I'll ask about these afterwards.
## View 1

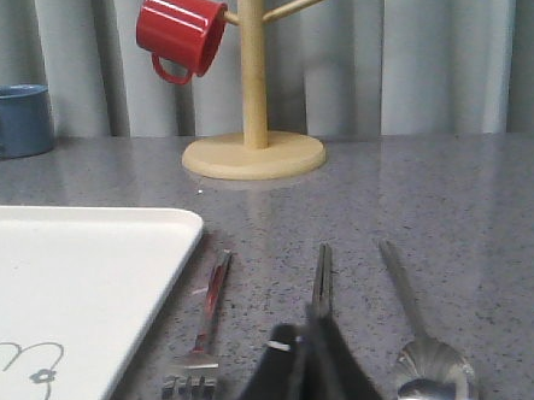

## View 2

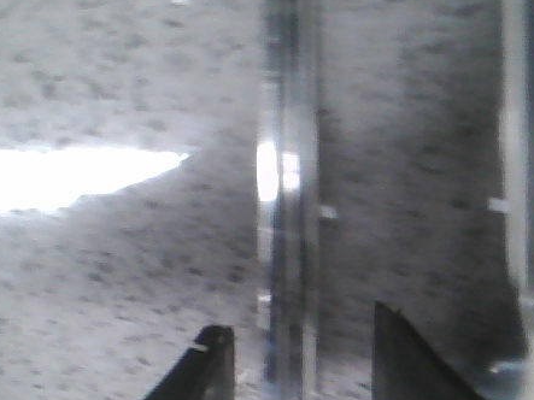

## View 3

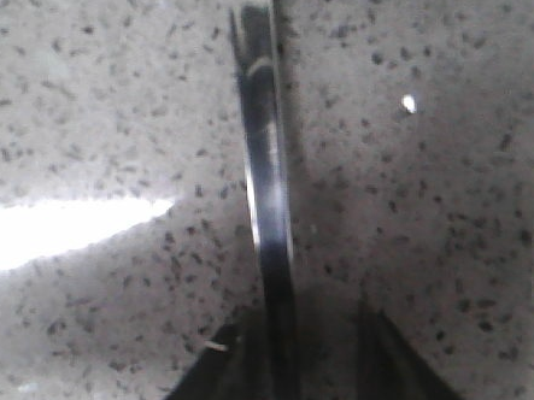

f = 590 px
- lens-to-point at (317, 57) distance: 114 millimeters
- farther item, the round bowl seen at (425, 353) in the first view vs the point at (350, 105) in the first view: the point at (350, 105) in the first view
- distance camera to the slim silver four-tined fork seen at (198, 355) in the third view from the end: 295 millimeters
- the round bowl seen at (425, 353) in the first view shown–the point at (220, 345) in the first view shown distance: 103 millimeters
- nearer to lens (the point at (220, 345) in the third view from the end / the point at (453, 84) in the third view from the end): the point at (220, 345) in the third view from the end
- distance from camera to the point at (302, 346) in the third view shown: 126 millimeters
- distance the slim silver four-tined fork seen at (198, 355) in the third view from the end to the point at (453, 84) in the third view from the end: 509 millimeters
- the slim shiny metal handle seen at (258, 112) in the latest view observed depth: 114 millimeters
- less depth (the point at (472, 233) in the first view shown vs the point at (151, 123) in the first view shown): the point at (472, 233) in the first view shown
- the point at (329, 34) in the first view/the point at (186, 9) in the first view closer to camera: the point at (186, 9) in the first view
